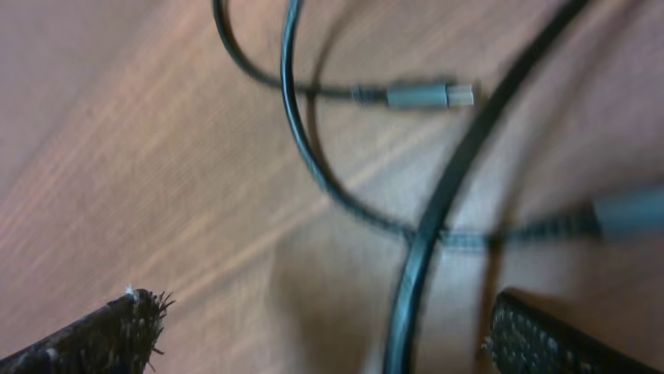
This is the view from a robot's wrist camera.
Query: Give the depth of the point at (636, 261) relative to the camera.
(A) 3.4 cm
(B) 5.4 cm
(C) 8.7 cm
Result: (C) 8.7 cm
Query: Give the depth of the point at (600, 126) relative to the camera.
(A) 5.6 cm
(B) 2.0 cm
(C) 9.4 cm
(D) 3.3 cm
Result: (C) 9.4 cm
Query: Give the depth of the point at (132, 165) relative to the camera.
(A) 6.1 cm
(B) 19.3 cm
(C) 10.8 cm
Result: (B) 19.3 cm
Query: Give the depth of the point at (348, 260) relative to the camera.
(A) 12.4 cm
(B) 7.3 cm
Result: (A) 12.4 cm
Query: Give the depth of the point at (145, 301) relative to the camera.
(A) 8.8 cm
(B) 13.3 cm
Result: (A) 8.8 cm
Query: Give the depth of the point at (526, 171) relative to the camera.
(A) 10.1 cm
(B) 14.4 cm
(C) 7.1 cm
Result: (A) 10.1 cm
